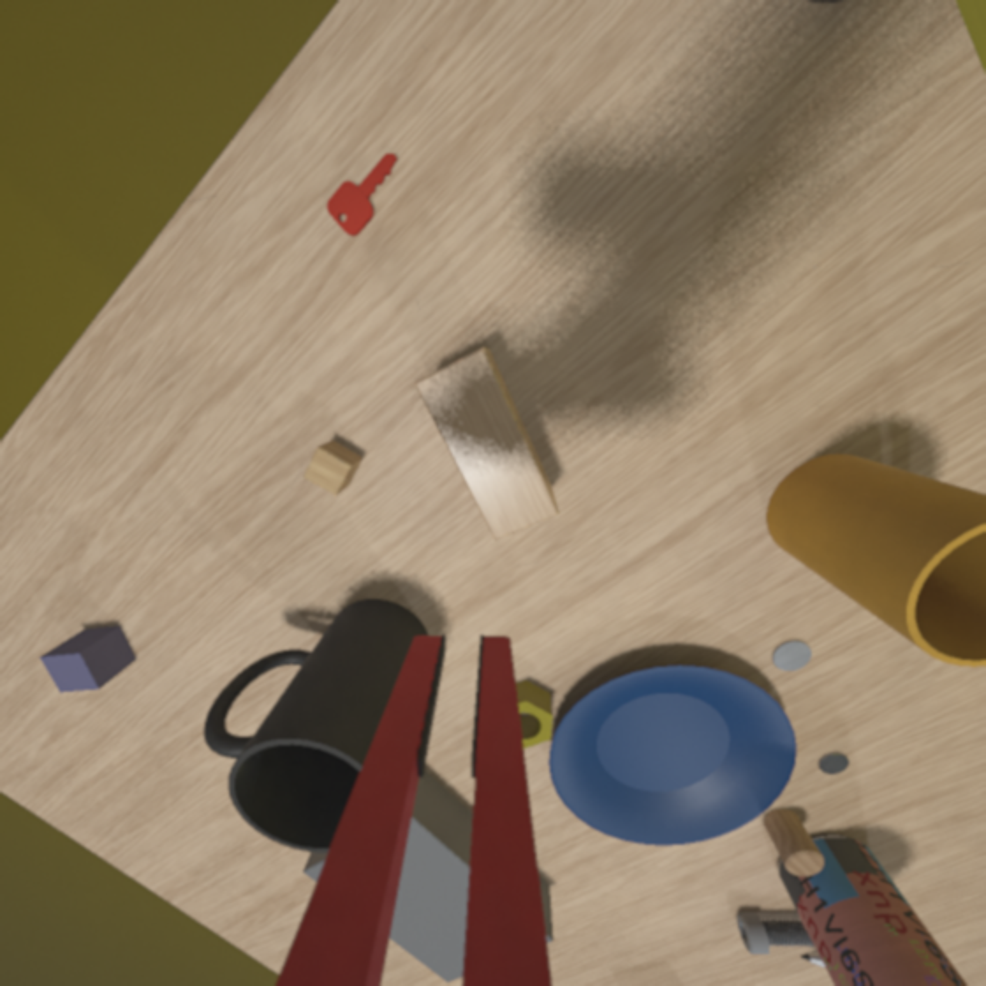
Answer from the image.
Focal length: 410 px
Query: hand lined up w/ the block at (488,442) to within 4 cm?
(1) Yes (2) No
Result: 1
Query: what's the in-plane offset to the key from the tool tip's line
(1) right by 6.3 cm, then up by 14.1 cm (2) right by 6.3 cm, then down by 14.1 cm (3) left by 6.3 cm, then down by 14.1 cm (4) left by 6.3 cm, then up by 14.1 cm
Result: 4
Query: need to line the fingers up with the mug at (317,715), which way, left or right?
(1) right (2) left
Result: 2
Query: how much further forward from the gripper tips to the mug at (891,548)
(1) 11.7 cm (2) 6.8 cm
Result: 2
